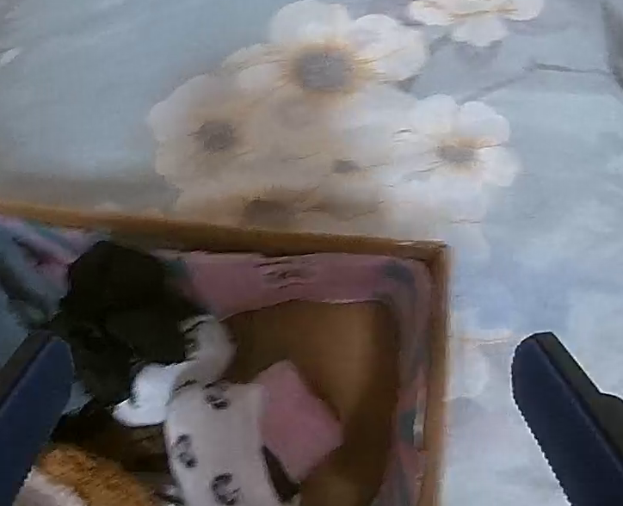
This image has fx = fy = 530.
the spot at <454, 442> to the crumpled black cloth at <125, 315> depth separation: 42 mm
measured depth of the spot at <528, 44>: 321 mm
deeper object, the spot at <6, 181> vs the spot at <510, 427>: the spot at <6, 181>
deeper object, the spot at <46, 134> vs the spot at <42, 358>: the spot at <46, 134>
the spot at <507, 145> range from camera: 305 mm
